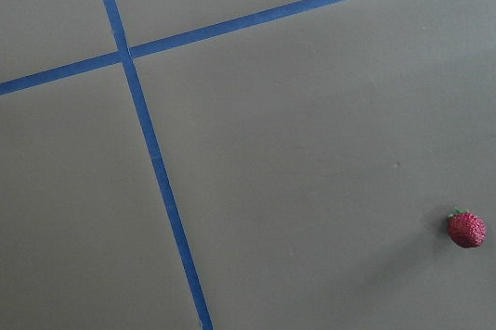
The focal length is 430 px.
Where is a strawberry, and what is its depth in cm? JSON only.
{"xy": [465, 227], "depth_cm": 37.1}
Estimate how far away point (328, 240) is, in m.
0.390
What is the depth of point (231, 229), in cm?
38.6
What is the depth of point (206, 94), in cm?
37.7
